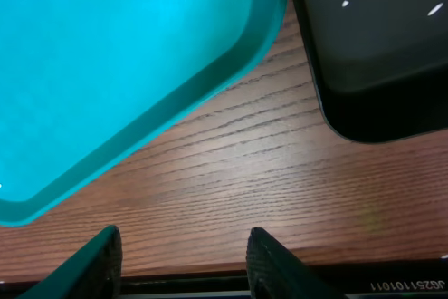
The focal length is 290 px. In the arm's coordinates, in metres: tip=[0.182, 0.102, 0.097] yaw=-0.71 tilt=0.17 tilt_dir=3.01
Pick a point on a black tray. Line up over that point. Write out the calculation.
Black tray: pixel (394, 54)
Where the gripper would land: (208, 105)
Error right in the picture ≈ 0.096 m
Error up in the picture ≈ 0.037 m
Picture right, in the arm's axes = (cos(yaw), sin(yaw)) = (cos(-0.71), sin(-0.71)) = (0.758, -0.652)
Picture up, in the arm's axes = (-sin(yaw), cos(yaw)) = (0.652, 0.758)
Move = error right × picture right + error up × picture up = 0.096 × (0.758, -0.652) + 0.037 × (0.652, 0.758) = (0.097, -0.035) m
New position = tip + move = (0.182, 0.102) + (0.097, -0.035) = (0.279, 0.067) m
Distance to move = √(0.097² + (-0.035)²) = 0.103 m
Lined up before moving (within 0.02 m)? 0.103 ≥ 0.02, so no
